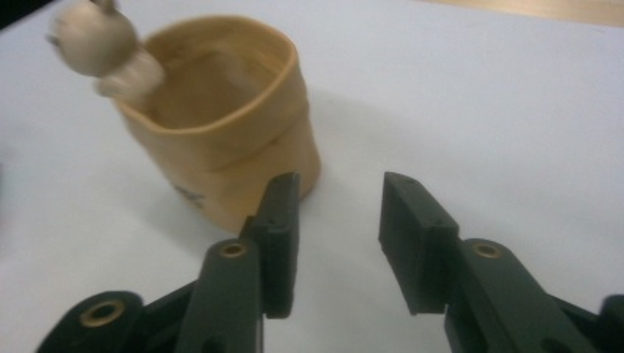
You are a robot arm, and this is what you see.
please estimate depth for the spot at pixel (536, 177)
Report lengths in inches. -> 6.2
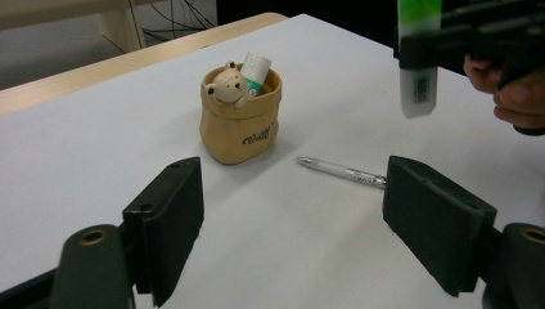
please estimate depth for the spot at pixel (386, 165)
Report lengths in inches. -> 12.3
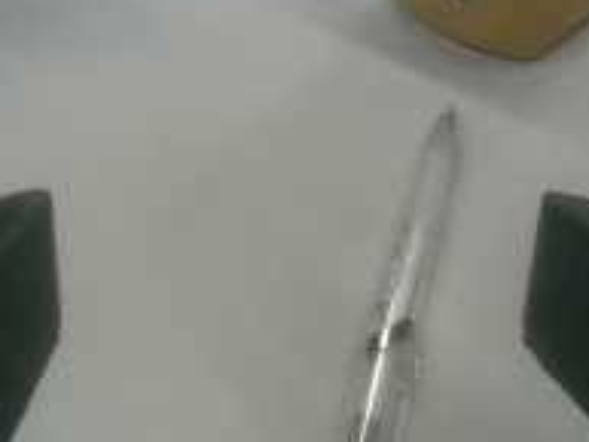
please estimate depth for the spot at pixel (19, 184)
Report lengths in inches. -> 9.8
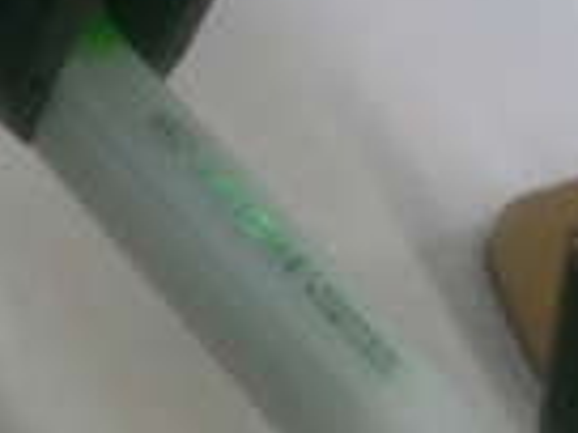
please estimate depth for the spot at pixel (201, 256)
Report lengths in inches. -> 4.6
